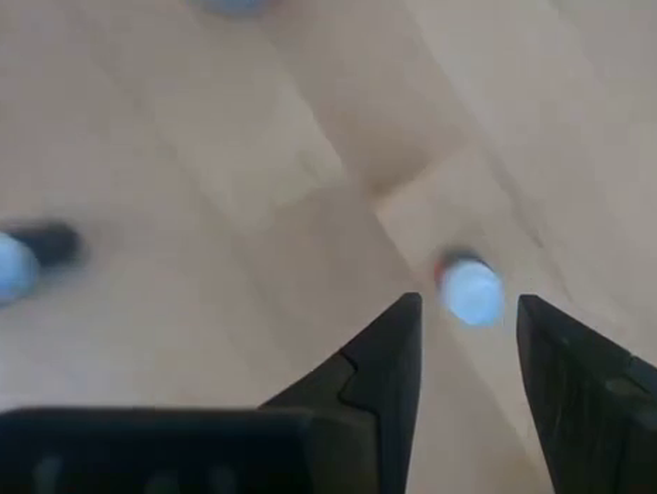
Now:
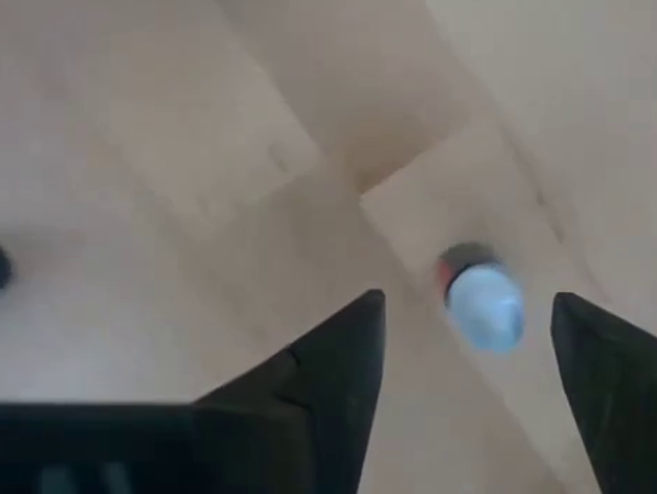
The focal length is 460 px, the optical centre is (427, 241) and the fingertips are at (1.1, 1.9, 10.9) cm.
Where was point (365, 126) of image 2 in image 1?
[379, 145]
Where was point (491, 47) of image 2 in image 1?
[481, 87]
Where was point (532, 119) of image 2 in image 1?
[513, 146]
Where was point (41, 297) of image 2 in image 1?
[101, 273]
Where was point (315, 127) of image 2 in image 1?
[337, 140]
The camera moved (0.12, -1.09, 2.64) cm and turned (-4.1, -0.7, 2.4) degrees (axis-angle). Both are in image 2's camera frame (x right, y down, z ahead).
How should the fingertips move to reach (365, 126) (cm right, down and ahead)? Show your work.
Match in image 1: (379, 145)
Lens distortion: small
Corrected for the turn = (379, 145) rotated by (4.1, 0.7, -2.4) degrees = (379, 112)
Parallax in x = 379 - 365 = 14 px
Pixels from centre = 379 - 427 = -48 px
Depth = (focal length * move right - pixels from centre * move ahead) / parallax = (460 * 0.12 - (-48) * 2.64) / 14 = (55.2 - (-126.72)) / 14 = 181.92 / 14 = 13.0 cm
Right of the camera = (x - centre x) * depth / focal length = (365 - 427) * 13.0 / 460 = -1.8 cm
Down from the camera = (y - centre y) * depth / focal length = (126 - 241) * 13.0 / 460 = -3.2 cm
Offset = (right, down, depth) - fingertips = (-1.8, -3.2, 13.0) - (1.1, 1.9, 10.9) = (-2.9, -5.1, 2.1) cm
Would the fingertips close on that exact spot? no
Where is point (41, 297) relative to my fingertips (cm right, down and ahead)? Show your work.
Match in image 1: (101, 273)
Lens distortion: small
Corrected for the turn = (101, 273) rotated by (4.1, 0.7, -2.4) degrees = (111, 253)
Parallax in x = 111 - 41 = 70 px
Pixels from centre = 111 - 427 = -316 px
Depth = (focal length * move right - pixels from centre * move ahead) / parallax = (460 * 0.12 - (-316) * 2.64) / 70 = (55.2 - (-834.24)) / 70 = 889.44 / 70 = 12.7 cm
Right of the camera ≈ -10.8 cm
Down from the camera ≈ 1.6 cm
Offset = (right, down, depth) - fingertips = (-10.8, 1.6, 12.7) - (1.1, 1.9, 10.9) = (-11.9, -0.3, 1.8) cm
Would the fingertips close on that exact spot? no
